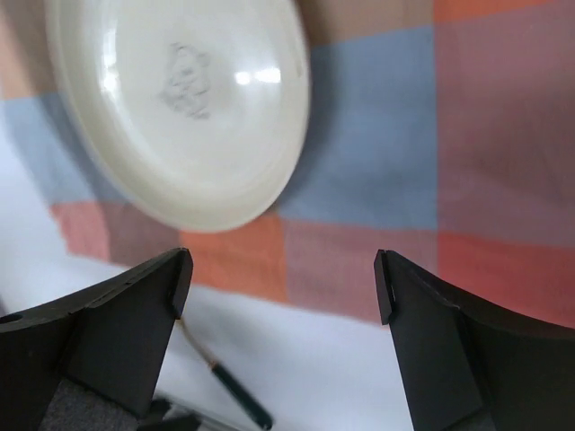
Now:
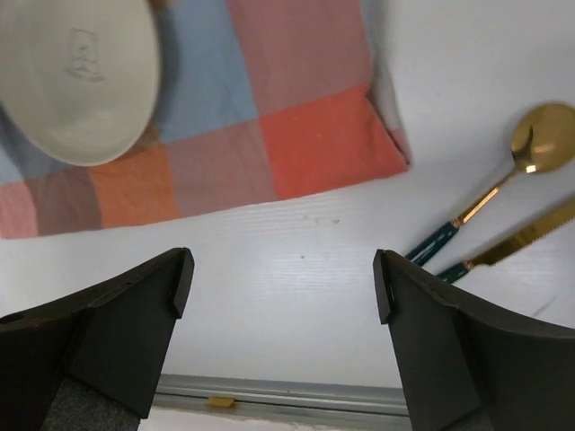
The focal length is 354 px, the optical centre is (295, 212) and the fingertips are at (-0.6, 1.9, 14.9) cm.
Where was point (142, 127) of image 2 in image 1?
[271, 200]
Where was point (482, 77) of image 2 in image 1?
out of view
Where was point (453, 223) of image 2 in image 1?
out of view
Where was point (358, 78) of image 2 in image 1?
out of view
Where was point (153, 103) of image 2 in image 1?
[290, 173]
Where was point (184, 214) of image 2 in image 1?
[293, 303]
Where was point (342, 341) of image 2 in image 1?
out of view
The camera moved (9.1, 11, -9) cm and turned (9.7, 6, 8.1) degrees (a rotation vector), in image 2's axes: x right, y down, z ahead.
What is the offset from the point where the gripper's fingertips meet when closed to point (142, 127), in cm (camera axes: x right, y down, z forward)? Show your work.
Match in image 1: (271, 200)
Lens distortion: small
With the camera's turn undone = (271, 200) rotated by (-9.7, -6, -8.1) degrees = (236, 267)
Shift in y = 267 - 127 = 140 px
Pixels from centre = 267 - 212 = 55 px
Depth = (focal length * move down - pixels from centre * move ahead) / shift = (354 * 11 - 55 * (-9)) / 140 = (3894 - (-495)) / 140 = 4389 / 140 = 31.4 cm
Right of the camera: about -13.7 cm
Down from the camera: about -7.6 cm
From the fingertips = (right, down, depth) - fingertips = (-13.7, -7.6, 31.4) - (-0.6, 1.9, 14.9) = (-13.1, -9.5, 16.5) cm
Would closing now pinch that exact spot? no
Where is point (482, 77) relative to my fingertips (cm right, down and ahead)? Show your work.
Match in image 1: out of view, so can't triangulate
Depth: about 23.2 cm
Right of the camera: about 12.5 cm
Down from the camera: about -9.0 cm
From the fingertips = (right, down, depth) - fingertips = (12.5, -9.0, 23.2) - (-0.6, 1.9, 14.9) = (13.1, -10.9, 8.3) cm
Would closing now pinch that exact spot? no
